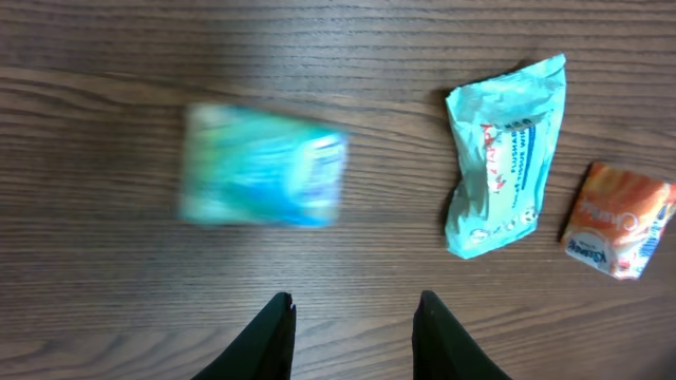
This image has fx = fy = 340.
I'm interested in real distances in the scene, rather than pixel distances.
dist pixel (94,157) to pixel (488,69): 24 centimetres
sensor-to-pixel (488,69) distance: 22 centimetres
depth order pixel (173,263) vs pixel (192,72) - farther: pixel (173,263)
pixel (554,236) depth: 28 centimetres
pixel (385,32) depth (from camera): 20 centimetres
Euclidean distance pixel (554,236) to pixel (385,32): 22 centimetres
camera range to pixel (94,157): 18 centimetres
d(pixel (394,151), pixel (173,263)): 16 centimetres
